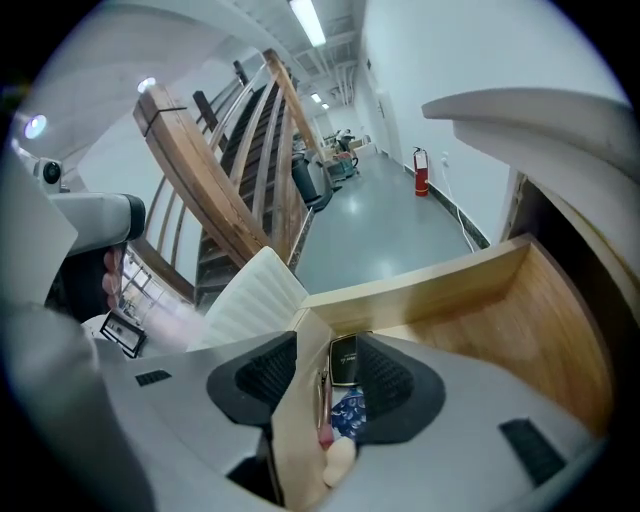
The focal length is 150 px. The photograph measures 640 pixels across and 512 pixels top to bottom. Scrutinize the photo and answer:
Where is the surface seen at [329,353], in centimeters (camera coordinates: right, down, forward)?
(0.7, 13.0, 18.8)

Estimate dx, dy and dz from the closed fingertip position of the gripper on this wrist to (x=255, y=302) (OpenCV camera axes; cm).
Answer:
(-5.3, -1.5, 1.6)

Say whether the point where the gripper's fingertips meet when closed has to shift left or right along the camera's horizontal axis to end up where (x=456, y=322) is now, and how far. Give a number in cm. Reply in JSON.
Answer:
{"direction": "right", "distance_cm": 18.5}

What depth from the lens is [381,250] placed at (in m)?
1.083

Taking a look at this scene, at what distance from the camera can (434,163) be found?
3.504ft

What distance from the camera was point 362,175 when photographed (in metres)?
2.529

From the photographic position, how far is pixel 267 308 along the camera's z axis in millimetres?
132

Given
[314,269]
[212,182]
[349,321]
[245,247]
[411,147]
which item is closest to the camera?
[349,321]

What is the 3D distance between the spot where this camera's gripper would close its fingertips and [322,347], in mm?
97

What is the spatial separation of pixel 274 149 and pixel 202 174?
1.298 meters

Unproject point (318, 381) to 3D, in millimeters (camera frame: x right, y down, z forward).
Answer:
(-8, 167, 172)

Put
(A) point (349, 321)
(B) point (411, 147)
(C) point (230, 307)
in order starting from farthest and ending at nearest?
(B) point (411, 147)
(A) point (349, 321)
(C) point (230, 307)

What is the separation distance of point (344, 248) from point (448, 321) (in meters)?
1.099

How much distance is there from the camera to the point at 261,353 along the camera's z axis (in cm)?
6.3

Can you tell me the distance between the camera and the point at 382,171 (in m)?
2.373

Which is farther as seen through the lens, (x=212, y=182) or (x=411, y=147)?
(x=411, y=147)

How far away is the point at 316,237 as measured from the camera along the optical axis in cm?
152.9

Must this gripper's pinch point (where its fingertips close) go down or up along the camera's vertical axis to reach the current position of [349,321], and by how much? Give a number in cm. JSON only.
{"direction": "down", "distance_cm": 2.3}

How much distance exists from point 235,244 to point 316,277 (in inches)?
25.29

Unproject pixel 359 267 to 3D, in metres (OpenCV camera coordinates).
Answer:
(0.245, 0.063, 1.043)

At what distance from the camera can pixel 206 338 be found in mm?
87

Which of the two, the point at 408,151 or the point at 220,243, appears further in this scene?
the point at 408,151

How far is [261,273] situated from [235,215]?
59.8 cm

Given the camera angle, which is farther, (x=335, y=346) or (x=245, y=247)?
(x=245, y=247)

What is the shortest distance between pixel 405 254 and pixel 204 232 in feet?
7.234

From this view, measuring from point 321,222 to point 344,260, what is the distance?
0.744 m

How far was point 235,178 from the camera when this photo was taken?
0.670 m
